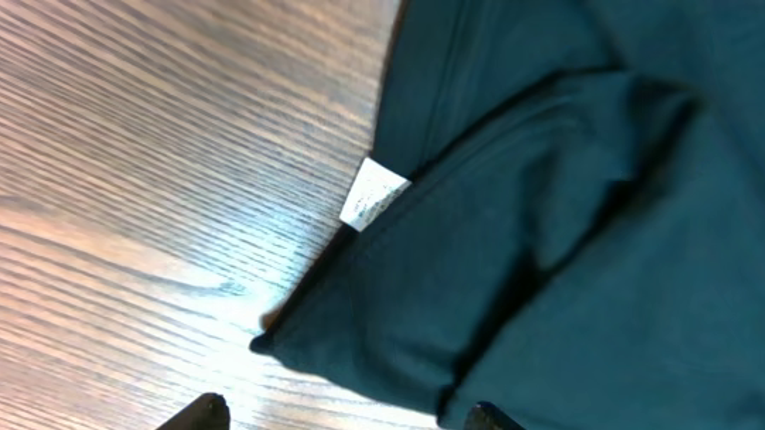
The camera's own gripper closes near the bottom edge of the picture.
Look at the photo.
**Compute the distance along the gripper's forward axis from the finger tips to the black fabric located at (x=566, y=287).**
Roughly 3.3in ahead of the tips.

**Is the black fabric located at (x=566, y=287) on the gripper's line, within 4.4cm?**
Nope.

